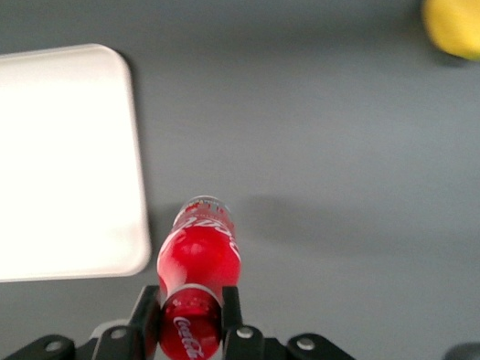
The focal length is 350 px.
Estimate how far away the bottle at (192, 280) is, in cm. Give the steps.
Physical span ≈ 4.3 cm
Edges: (159, 280), (238, 280)
Span in pixels = 238 - 159 = 79 px
Depth = focal length · physical span / span in pixels = 350 · 4.3 / 79 = 19.1 cm
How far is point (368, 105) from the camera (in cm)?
38.3
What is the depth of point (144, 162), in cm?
41.1
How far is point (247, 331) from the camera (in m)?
0.109
